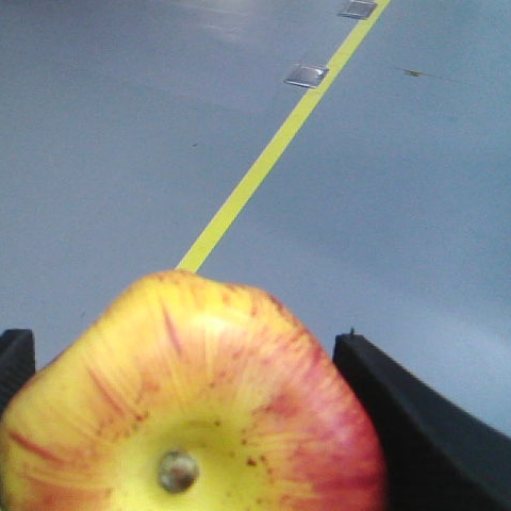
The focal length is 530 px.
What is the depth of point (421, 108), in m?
1.626
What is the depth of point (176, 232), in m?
1.461
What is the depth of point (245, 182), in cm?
154.3
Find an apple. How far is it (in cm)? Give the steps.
Location: (196, 399)
Edges: (20, 390), (350, 390)
Apparent size = 350 - 20 = 330 px
Physical size ≈ 6.0 cm
Distance from the camera = focal length × physical size / apparent size = 530 × 6.0 / 330 = 9.6 cm
